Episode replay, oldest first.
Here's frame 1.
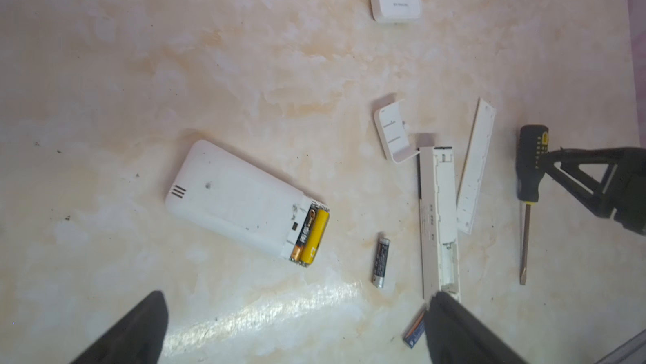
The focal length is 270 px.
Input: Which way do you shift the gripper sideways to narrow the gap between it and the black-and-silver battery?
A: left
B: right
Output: B
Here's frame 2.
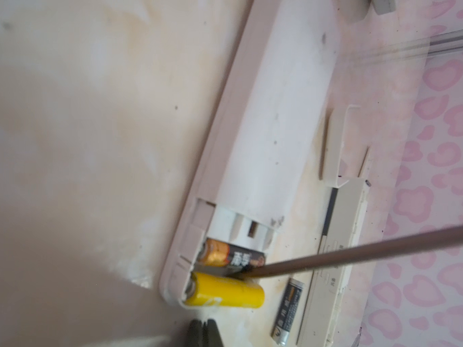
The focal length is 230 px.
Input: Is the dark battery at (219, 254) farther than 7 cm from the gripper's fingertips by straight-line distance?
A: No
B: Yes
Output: A
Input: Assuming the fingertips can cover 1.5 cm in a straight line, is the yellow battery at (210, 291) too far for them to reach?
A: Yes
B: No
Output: A
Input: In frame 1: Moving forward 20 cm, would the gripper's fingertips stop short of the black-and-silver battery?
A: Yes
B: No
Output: B
